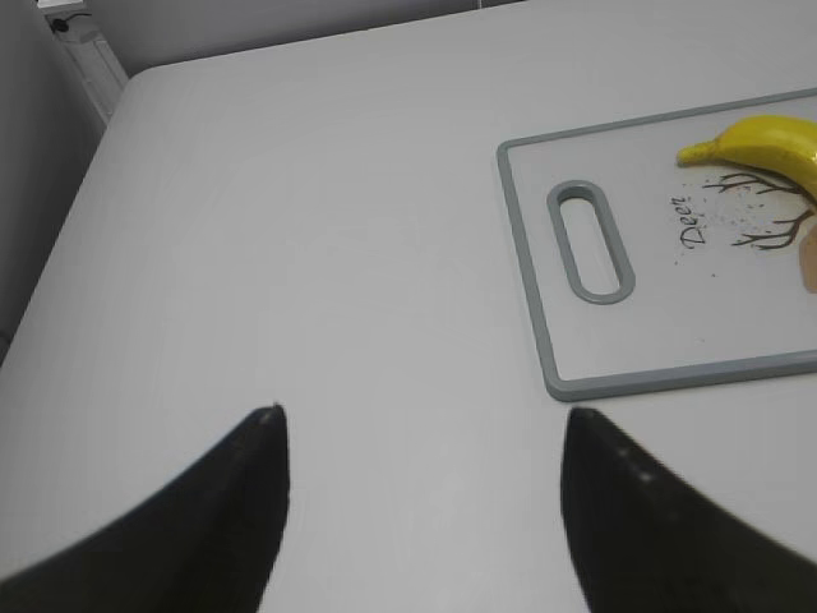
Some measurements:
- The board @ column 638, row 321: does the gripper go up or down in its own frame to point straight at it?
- Down
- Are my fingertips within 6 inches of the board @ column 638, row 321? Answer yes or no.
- No
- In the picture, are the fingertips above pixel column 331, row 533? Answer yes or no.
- Yes
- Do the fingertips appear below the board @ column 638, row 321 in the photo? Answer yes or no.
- Yes
